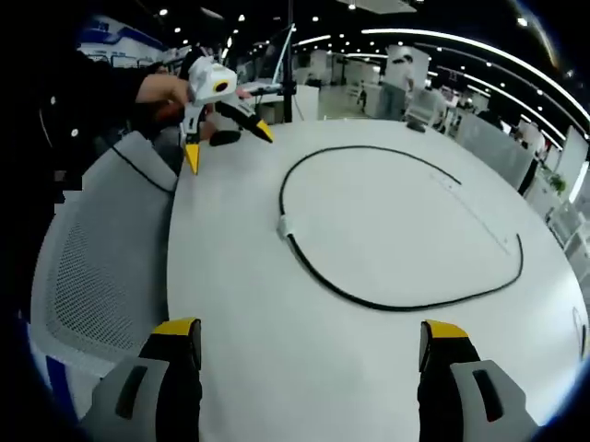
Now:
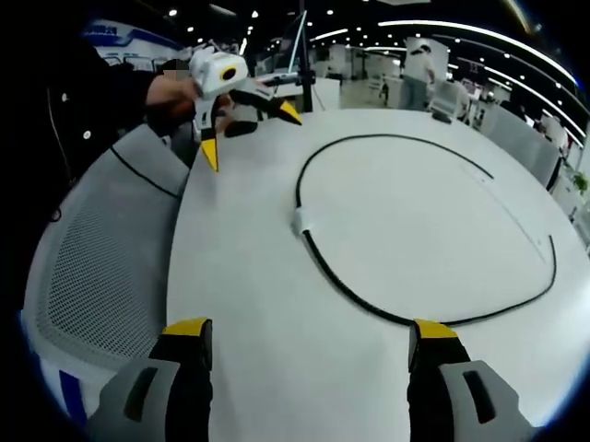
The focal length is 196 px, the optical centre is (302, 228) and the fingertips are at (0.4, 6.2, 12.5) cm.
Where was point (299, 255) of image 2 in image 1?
[284, 257]
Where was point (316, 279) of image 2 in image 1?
[301, 277]
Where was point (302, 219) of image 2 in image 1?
[286, 225]
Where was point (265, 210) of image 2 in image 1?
[252, 216]
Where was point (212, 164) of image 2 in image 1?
[193, 169]
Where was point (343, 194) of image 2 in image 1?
[322, 202]
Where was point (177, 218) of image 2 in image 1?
[171, 217]
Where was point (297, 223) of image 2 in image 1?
[282, 228]
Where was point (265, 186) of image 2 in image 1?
[249, 193]
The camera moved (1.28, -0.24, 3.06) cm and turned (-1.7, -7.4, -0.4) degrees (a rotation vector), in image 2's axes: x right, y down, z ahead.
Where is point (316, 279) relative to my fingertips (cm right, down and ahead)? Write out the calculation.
Same point in image 1: (301, 277)
Lens distortion: small
Corrected for the turn = (301, 277) rotated by (1.7, 7.4, 0.4) degrees = (326, 271)
Disparity in x = 326 − 316 = 10 px
Pixels from centre = 326 − 302 = 24 px
Depth = (focal length × move right − pixels from centre × move ahead) ÷ disparity = (196 × 1.28 − 24 × 3.06) ÷ 10 = (250.88 − 73.44) ÷ 10 = 177.44 ÷ 10 = 17.7 cm
Right of the camera ≈ 1.3 cm
Down from the camera ≈ 4.8 cm
From the fingertips = (right, down, depth) − fingertips = (1.3, 4.8, 17.7) − (0.4, 6.2, 12.5) = (0.9, -1.4, 5.2) cm
Would closing now pinch that exact spot? no
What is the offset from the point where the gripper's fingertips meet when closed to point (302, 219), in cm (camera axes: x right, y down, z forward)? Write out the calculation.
Same point in image 1: (286, 225)
Lens distortion: small
Corrected for the turn = (286, 225) rotated by (1.7, 7.4, 0.4) degrees = (311, 219)
Disparity in x = 311 − 302 = 9 px, too small to triangulate
Depth ≈ 23.2 cm
Right of the camera = (x − centre x) × depth ÷ focal length = (302 − 302) × 23.2 ÷ 196 = 0.0 cm
Down from the camera = (y − centre y) × depth ÷ focal length = (219 − 228) × 23.2 ÷ 196 = -1.1 cm
From the fingertips = (right, down, depth) − fingertips = (0.0, -1.1, 23.2) − (0.4, 6.2, 12.5) = (-0.4, -7.3, 10.7) cm
Would closing now pinch that exact spot? no
